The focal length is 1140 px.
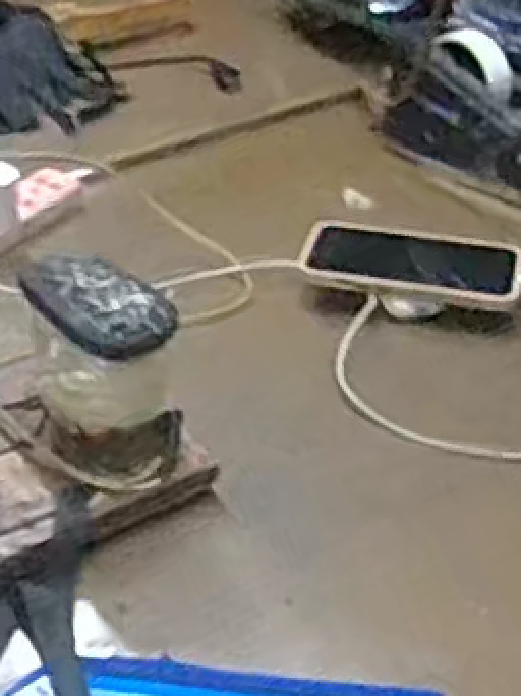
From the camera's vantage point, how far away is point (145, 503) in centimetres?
63.3

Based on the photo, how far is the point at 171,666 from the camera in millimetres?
567

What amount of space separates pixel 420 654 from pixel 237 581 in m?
0.10

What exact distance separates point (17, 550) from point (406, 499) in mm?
220

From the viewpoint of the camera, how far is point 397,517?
2.110 feet

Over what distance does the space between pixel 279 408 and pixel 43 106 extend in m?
0.55

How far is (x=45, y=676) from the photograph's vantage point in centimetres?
54.8

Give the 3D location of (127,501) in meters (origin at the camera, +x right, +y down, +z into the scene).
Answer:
(-0.074, 0.085, 0.629)

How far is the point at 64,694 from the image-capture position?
54.4cm

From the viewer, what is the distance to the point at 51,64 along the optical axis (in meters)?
1.22

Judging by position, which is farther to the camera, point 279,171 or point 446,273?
point 279,171

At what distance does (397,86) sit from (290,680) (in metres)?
0.66

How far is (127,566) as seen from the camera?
0.63 metres

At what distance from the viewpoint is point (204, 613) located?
599 mm

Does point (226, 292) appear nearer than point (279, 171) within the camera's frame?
Yes

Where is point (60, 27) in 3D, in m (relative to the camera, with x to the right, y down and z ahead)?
(-0.235, -0.375, 1.320)

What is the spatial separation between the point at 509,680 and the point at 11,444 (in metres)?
0.30

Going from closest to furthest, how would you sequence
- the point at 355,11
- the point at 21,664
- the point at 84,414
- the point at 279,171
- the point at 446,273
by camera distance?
the point at 21,664 → the point at 84,414 → the point at 446,273 → the point at 279,171 → the point at 355,11

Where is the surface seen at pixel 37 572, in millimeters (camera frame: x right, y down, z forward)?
(-117, 118, 592)

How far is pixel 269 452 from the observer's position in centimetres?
70.8

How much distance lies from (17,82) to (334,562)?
72.9cm

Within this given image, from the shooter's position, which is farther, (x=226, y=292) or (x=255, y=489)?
(x=226, y=292)

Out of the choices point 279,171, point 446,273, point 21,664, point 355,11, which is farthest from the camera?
point 355,11
